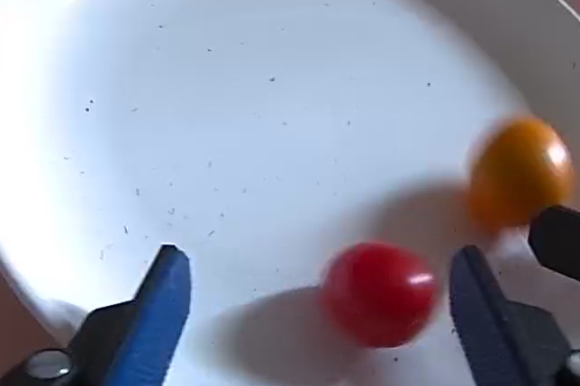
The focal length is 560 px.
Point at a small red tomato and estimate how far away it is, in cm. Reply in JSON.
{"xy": [378, 290], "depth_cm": 13.4}
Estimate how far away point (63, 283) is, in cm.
12.1
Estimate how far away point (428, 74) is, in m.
0.23
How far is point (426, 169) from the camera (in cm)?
19.9
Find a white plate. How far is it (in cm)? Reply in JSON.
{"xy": [258, 78], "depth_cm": 21.2}
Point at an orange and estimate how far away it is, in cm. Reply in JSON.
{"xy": [523, 172], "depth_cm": 16.8}
